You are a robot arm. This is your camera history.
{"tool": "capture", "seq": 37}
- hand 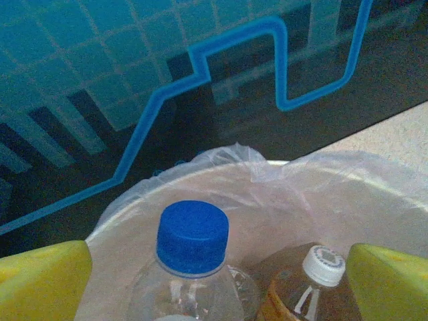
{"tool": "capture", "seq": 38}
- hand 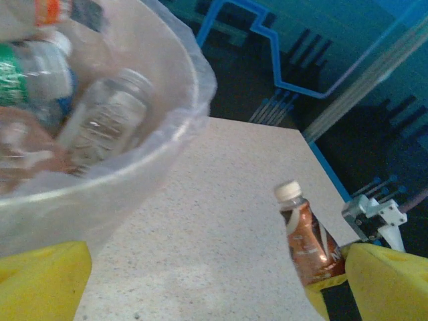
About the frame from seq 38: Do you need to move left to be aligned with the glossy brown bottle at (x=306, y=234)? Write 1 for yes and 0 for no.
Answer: 0
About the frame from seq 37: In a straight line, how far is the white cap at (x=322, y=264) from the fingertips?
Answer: 15.6cm
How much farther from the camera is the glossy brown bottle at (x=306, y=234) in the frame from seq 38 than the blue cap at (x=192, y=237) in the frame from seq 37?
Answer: 20.2cm
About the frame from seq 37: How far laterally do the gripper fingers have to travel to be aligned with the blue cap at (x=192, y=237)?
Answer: Left 1.0cm
